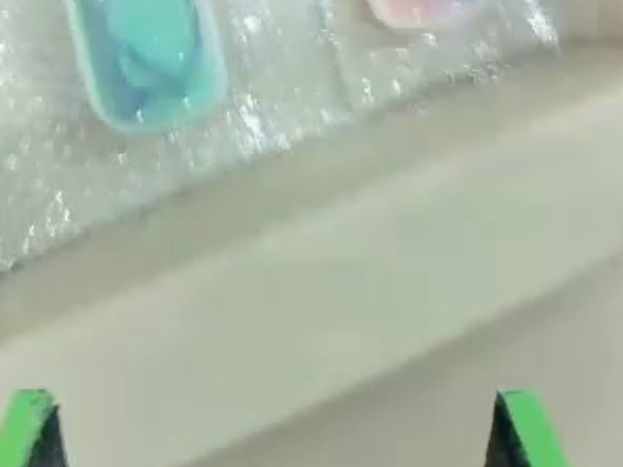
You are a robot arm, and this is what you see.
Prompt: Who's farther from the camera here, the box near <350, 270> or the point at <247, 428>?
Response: point at <247, 428>

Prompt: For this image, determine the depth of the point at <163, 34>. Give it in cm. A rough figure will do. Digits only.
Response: 32

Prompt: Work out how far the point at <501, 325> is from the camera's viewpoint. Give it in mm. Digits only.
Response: 440

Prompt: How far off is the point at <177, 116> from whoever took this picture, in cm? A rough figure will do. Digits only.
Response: 34

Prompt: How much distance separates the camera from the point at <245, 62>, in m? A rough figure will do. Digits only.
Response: 0.35

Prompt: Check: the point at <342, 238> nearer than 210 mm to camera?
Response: no

